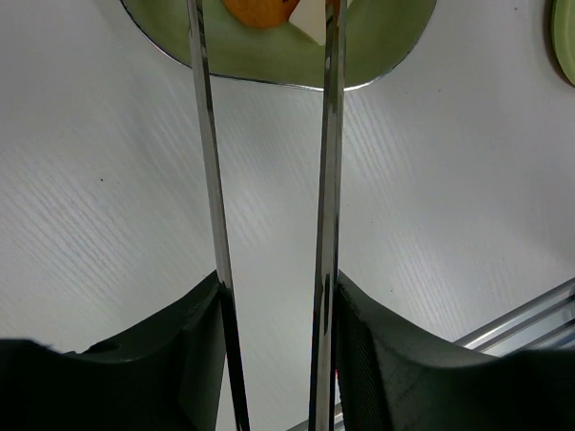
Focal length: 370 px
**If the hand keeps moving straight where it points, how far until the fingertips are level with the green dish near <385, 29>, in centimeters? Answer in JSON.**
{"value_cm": 10.9}

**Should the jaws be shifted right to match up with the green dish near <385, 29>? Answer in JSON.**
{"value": true}

